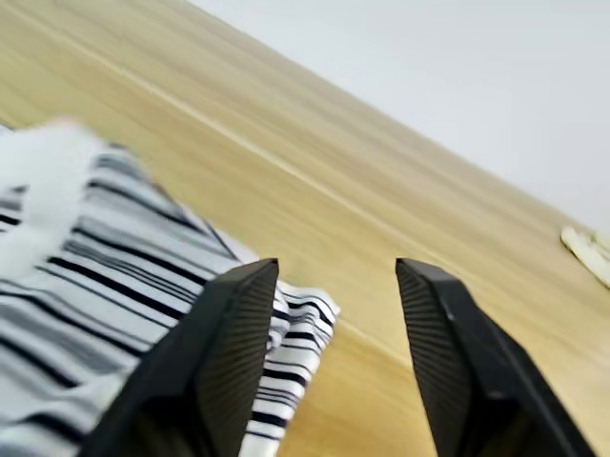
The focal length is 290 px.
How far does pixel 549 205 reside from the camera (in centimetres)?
48.5

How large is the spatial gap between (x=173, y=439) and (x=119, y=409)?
0.040 ft

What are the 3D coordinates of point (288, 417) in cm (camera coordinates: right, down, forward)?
(-0.9, 7.3, 12.2)

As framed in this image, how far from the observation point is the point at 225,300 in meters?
0.067

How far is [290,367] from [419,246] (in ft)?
0.610

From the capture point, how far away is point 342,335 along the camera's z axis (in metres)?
0.164

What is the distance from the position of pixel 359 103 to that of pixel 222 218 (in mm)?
393

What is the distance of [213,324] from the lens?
0.061m

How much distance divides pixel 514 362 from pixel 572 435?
14 mm

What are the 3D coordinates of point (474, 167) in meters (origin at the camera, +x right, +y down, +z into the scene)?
(0.277, -0.130, 0.487)

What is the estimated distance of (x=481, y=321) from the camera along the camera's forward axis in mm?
62

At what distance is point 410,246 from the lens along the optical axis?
26.5cm

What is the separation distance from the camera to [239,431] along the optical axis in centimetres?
7.1

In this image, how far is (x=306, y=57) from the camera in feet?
1.509

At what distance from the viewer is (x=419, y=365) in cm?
7.8

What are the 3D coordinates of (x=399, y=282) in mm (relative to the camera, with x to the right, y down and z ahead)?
(30, 12, 95)
